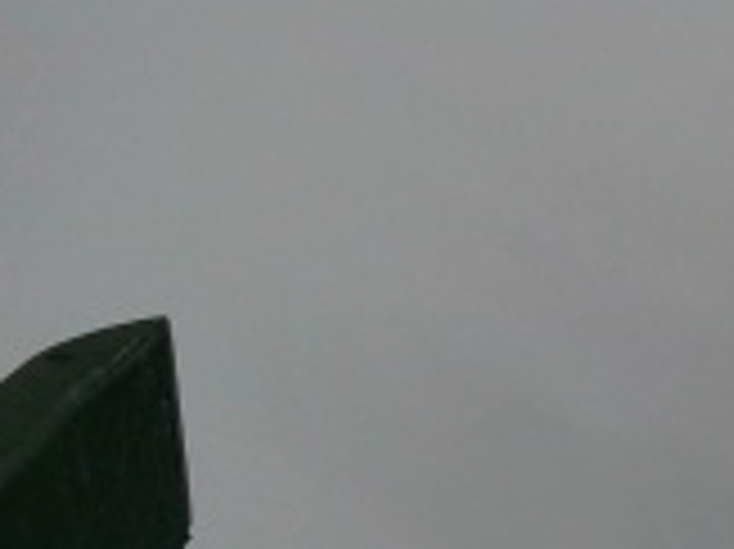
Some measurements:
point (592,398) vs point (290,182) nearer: point (592,398)
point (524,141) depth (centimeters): 28
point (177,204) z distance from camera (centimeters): 27
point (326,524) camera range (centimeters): 22
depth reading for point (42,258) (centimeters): 27
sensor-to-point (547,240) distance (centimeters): 26
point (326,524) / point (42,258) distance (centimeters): 11
